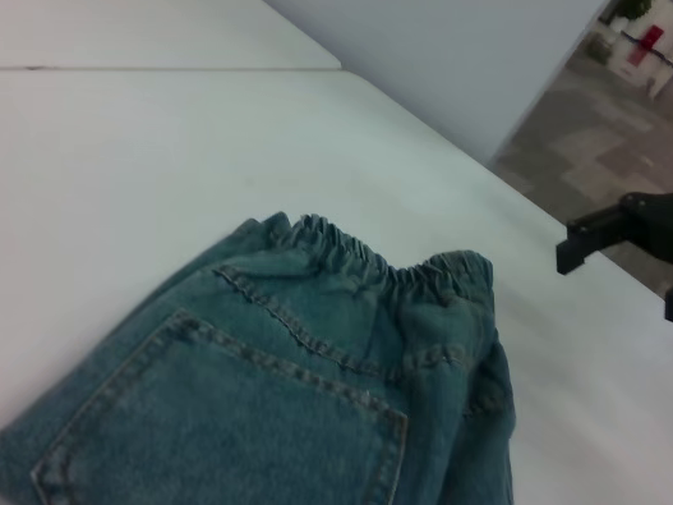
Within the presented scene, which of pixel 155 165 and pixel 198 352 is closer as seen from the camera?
pixel 198 352

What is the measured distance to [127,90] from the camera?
0.571m

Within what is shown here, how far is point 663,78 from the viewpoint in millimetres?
6029

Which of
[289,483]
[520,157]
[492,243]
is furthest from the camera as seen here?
[520,157]

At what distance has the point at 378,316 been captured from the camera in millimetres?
441

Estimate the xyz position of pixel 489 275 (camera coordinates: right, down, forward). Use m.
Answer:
(0.090, 0.014, 0.464)

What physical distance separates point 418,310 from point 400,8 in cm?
54.3

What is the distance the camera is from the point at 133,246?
0.420 m

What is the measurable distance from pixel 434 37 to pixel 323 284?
1.694 feet

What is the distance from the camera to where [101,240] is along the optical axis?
409 millimetres

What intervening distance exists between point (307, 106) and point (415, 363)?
15.51 inches

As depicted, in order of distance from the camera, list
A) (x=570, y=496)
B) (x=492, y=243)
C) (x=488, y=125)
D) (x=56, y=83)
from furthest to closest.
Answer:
(x=488, y=125) > (x=492, y=243) > (x=56, y=83) > (x=570, y=496)

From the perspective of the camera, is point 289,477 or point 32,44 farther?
point 32,44

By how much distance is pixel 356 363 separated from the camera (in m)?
0.394

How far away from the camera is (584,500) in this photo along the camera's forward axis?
44.4 cm

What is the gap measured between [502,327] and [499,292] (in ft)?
0.176

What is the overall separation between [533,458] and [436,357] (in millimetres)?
104

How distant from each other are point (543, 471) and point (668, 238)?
0.522 ft

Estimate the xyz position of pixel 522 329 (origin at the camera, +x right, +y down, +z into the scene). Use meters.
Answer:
(0.137, 0.056, 0.581)

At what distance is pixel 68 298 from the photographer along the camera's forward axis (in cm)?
36.2

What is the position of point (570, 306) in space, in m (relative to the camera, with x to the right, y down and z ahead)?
(0.194, 0.045, 0.660)

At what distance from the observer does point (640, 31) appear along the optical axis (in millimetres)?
6053

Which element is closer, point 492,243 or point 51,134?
point 51,134
